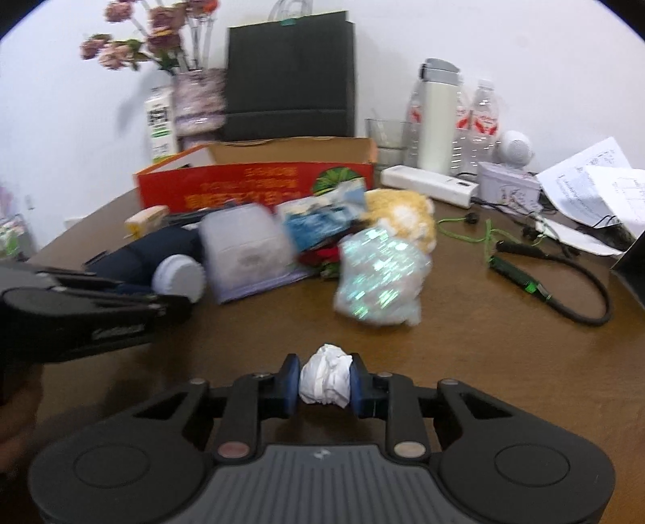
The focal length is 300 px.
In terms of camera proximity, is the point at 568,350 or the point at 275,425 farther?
the point at 568,350

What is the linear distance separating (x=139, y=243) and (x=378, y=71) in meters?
0.56

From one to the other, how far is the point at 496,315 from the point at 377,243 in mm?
118

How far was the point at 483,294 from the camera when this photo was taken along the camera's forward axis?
0.23m

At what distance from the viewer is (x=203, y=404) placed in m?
0.08

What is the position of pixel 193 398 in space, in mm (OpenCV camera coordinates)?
(-38, 31, 77)

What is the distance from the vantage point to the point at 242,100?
0.49m

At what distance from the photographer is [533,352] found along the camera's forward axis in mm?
175

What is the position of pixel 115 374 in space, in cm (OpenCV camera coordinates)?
(-14.3, 5.7, 16.2)

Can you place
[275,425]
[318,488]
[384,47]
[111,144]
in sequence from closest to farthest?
[318,488] < [275,425] < [384,47] < [111,144]

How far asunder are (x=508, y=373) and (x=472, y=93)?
0.58 m

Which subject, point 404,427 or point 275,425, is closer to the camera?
point 404,427

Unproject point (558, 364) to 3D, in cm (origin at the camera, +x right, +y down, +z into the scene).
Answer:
(17.0, 5.3, 16.3)

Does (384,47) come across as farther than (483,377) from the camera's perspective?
Yes

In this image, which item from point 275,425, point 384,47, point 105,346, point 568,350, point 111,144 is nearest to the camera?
point 105,346

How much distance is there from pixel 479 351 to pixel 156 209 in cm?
35.1

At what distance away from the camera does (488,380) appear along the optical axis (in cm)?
16.1

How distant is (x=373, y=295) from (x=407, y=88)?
1.836 ft

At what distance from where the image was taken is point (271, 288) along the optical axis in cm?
23.7

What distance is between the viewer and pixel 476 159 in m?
0.53

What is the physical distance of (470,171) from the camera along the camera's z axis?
21.55 inches

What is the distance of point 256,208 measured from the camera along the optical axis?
0.27m

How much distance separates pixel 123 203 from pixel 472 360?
610mm
